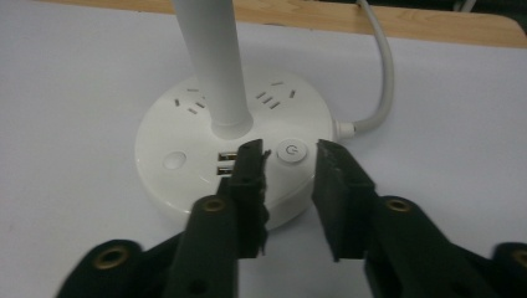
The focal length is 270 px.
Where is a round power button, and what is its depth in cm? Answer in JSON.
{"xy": [292, 152], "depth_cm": 14.2}
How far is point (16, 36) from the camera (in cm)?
29.8
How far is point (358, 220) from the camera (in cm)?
7.5
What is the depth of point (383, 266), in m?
0.065
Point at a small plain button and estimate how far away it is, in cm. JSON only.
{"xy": [174, 162], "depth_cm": 14.6}
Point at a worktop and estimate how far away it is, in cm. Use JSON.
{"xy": [75, 75], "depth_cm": 24.8}
